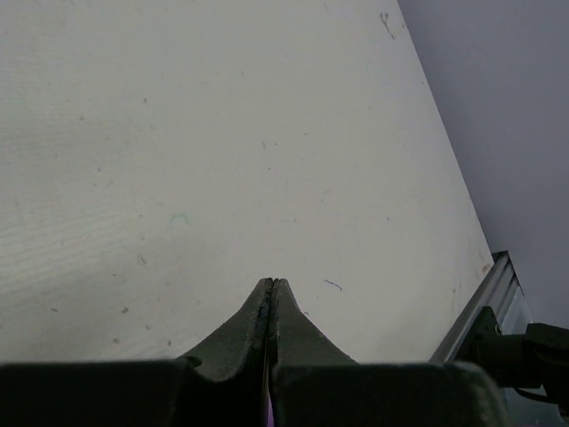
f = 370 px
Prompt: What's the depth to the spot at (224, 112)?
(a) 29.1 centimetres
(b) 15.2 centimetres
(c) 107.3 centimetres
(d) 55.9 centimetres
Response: a

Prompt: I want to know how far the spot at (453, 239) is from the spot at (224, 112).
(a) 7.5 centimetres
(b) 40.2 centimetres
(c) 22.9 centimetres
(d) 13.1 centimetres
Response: b

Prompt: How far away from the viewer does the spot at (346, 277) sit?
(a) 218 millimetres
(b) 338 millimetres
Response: b

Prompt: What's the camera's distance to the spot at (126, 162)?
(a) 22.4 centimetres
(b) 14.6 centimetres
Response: a

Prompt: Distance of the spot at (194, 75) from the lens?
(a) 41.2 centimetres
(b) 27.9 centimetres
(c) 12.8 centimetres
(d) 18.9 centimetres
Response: b

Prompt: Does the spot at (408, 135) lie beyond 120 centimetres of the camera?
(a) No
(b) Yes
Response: a

